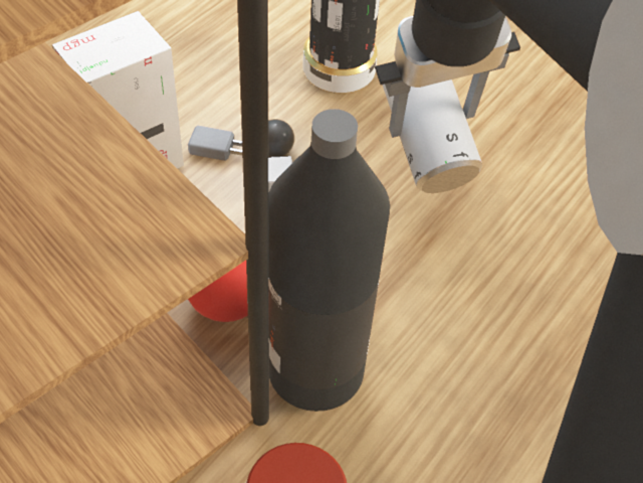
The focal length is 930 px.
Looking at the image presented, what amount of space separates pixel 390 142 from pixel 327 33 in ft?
0.447

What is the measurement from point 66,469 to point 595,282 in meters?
0.526

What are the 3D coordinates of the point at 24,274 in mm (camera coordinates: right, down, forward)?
(-191, 21, 596)

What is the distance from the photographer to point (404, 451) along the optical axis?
0.801 metres

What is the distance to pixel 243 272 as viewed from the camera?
827 mm

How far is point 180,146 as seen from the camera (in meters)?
0.966

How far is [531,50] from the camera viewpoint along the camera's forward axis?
3.707 feet

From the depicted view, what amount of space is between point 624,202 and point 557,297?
2.122 feet

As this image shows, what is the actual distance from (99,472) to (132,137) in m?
0.287

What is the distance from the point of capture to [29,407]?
2.631 ft

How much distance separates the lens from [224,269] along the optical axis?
1.996ft

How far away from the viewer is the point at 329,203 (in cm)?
62.2

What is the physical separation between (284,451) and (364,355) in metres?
0.173

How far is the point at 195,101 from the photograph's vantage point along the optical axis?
1.052 meters

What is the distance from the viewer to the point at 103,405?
2.646 feet

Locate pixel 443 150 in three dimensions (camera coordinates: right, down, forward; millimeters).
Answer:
(114, -85, 866)

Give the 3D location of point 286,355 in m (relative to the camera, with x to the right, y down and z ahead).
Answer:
(-0.028, 0.094, 0.764)
